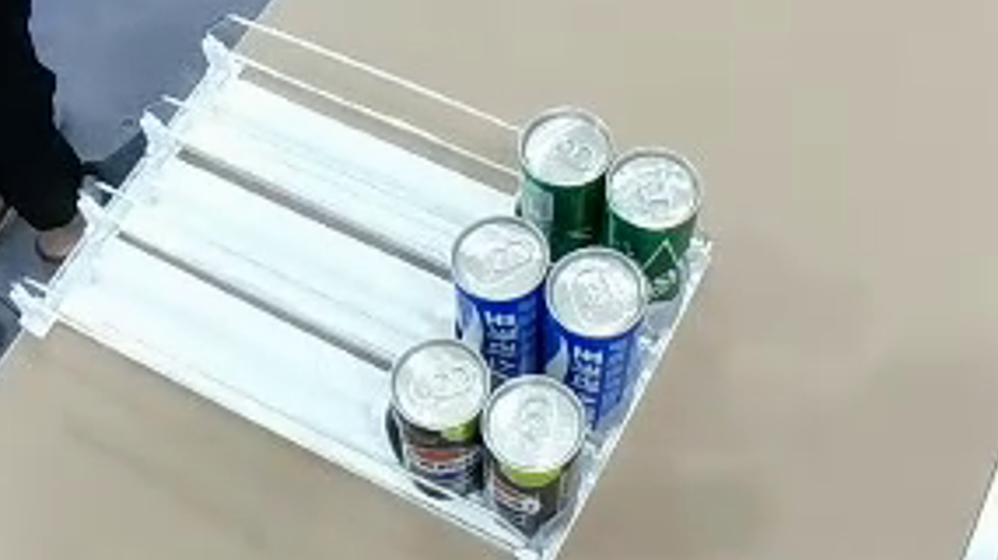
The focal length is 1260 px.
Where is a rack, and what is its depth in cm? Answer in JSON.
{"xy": [264, 267], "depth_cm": 81.3}
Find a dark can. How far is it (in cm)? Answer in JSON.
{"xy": [442, 383], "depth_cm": 63.8}
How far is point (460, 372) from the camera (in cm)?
64.0
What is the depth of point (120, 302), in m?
0.811
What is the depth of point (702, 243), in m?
0.783
